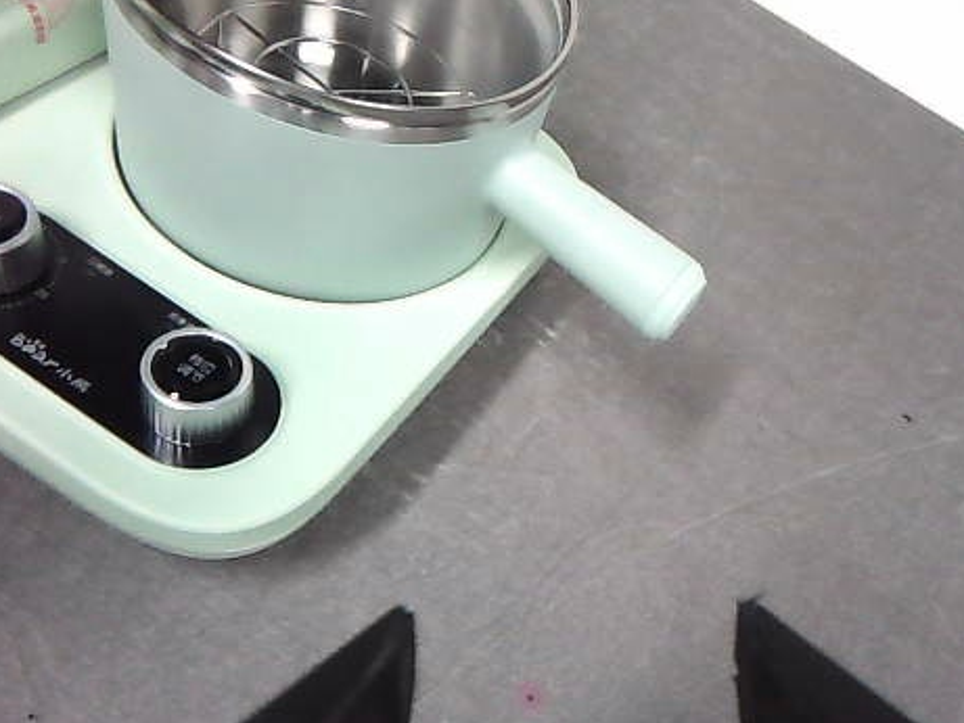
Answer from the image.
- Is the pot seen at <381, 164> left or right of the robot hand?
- Left
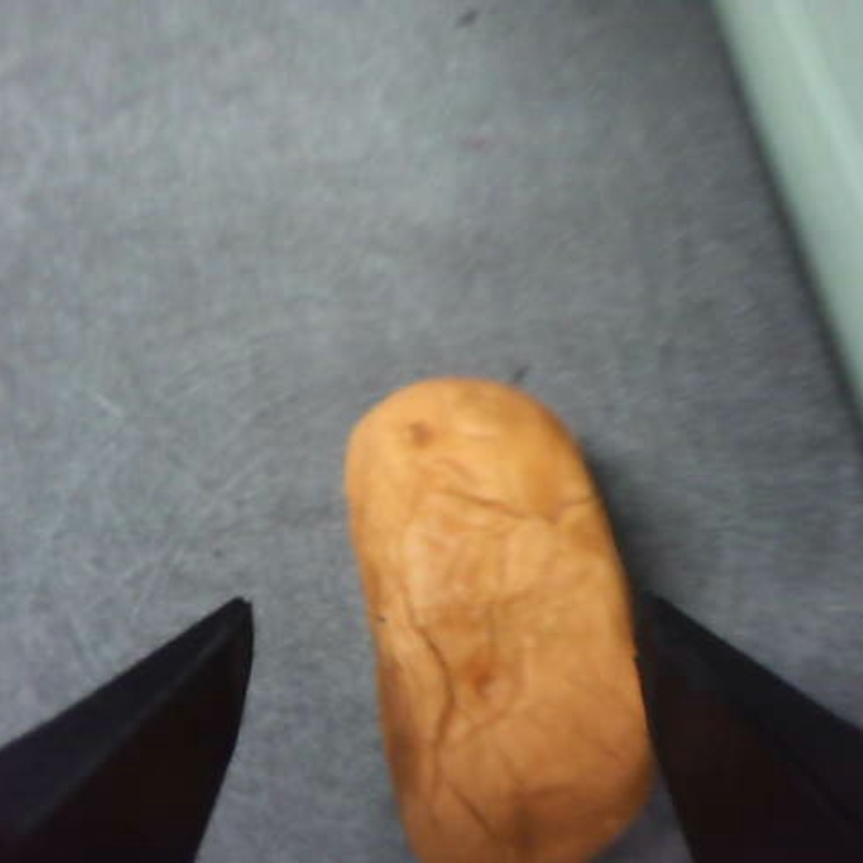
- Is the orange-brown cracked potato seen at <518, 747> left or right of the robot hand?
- Right
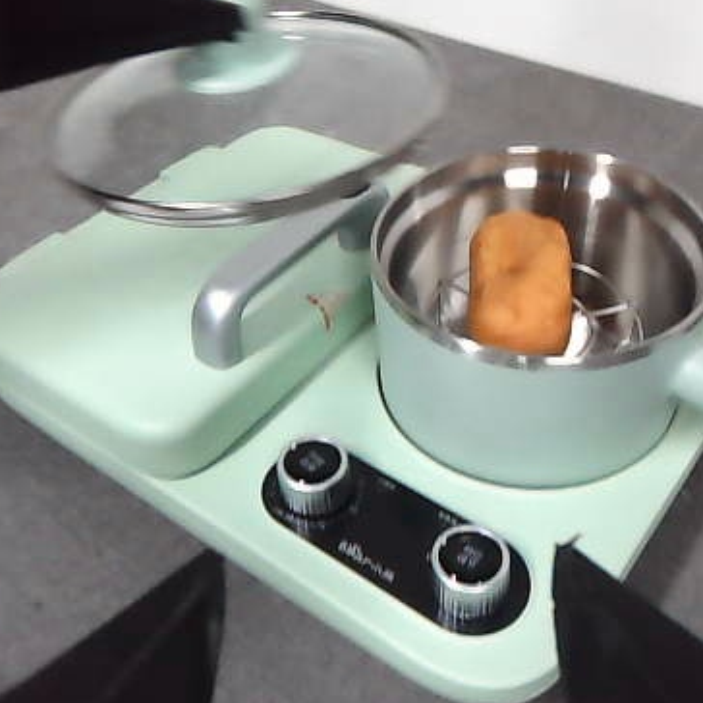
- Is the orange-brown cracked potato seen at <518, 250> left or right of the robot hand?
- Right
